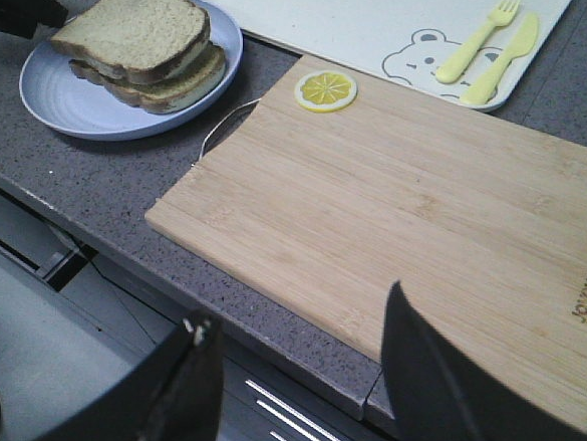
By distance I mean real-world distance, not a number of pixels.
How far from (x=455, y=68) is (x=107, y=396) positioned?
0.474m

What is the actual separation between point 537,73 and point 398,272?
10.82 inches

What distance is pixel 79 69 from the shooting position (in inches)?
20.08

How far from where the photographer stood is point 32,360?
1.249 meters

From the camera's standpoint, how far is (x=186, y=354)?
0.091 m

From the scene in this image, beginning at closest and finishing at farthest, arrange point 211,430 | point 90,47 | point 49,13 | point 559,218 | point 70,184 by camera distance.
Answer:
point 211,430 < point 559,218 < point 70,184 < point 90,47 < point 49,13

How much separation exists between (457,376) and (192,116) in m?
0.412

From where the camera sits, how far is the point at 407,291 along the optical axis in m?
0.338

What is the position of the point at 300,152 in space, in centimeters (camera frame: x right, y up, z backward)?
(0.6, 5.9, -42.3)

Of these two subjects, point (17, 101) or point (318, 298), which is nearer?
point (318, 298)

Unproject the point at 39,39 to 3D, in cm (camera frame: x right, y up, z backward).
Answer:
(-30.3, 21.6, -58.7)

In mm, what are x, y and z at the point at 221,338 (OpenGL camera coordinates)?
(-15, -24, -104)

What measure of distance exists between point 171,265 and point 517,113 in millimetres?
333

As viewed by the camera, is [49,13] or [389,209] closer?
[389,209]

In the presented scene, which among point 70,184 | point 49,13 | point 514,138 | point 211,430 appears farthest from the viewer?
point 49,13

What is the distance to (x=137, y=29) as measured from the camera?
477mm

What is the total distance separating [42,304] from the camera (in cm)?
133.7

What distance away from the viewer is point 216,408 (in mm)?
100

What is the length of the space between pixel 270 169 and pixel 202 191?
0.060m

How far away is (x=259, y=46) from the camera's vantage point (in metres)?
0.542

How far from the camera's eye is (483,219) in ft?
1.203

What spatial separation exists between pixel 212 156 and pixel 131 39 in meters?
0.150
